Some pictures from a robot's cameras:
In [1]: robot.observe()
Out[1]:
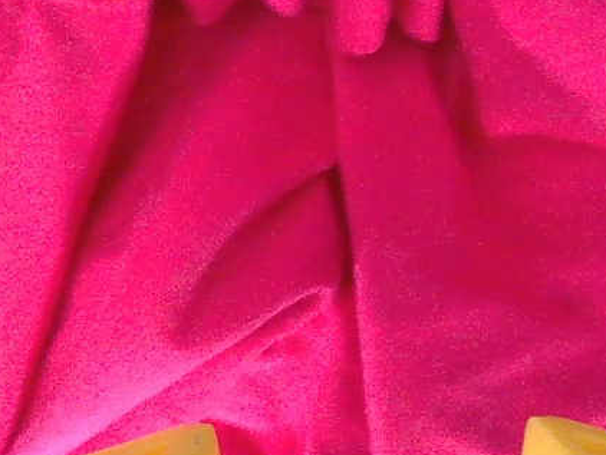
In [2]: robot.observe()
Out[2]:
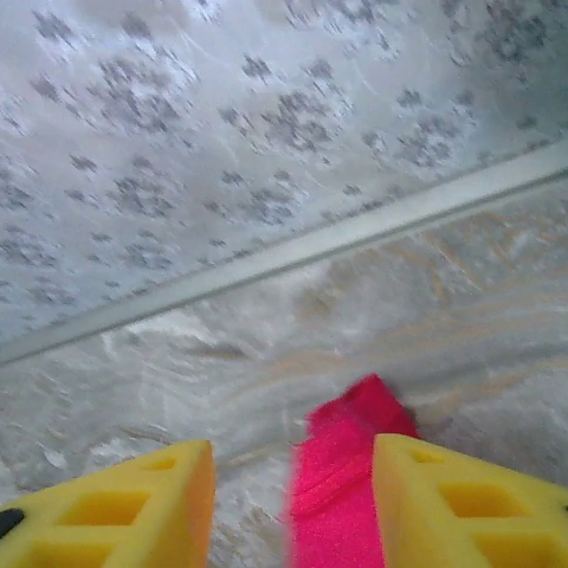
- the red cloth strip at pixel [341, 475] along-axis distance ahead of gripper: 13.1 cm
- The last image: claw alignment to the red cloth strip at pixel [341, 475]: 3.1 cm to the right, 14.8 cm down
